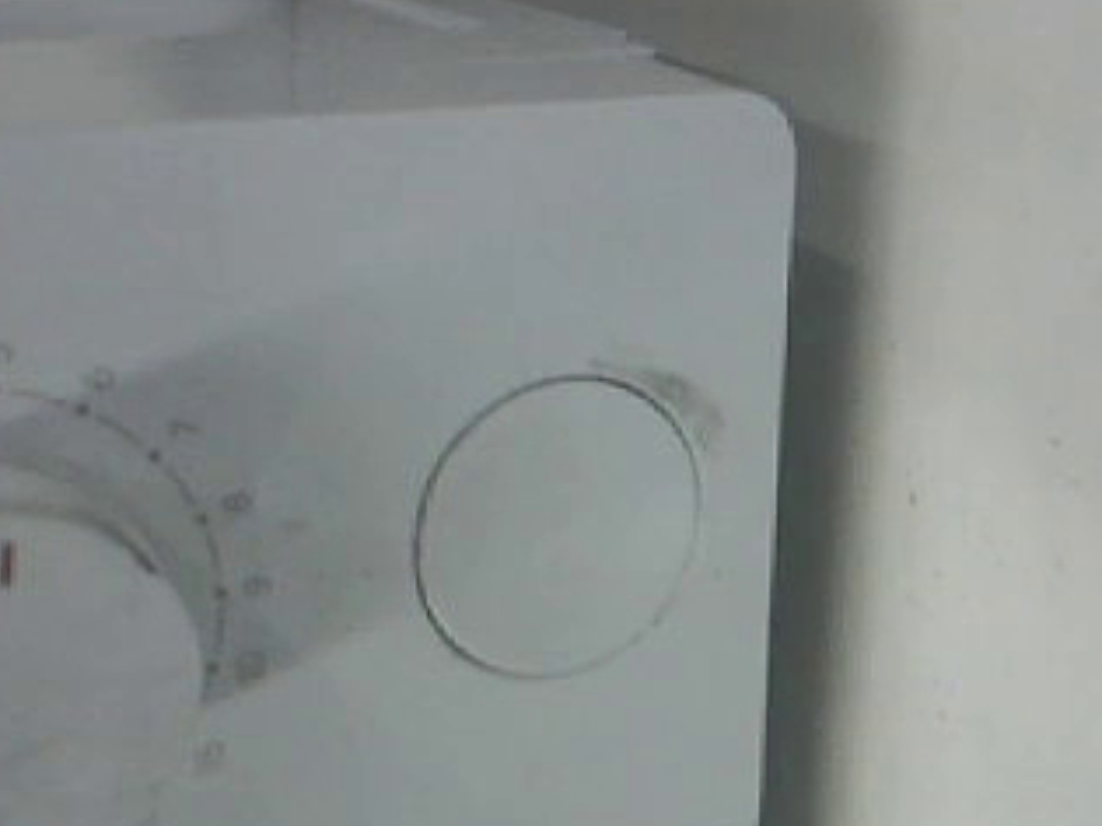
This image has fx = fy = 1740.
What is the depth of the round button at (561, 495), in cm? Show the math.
Physical size ≈ 3.5 cm
Edge pixels: (561, 379), (561, 673)
Apparent size = 673 − 379 = 294 px
Distance = focal length × physical size / apparent size = 1740 × 3.5 / 294 = 20.7 cm
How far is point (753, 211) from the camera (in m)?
0.191
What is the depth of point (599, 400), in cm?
19.1
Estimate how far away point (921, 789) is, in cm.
21.9
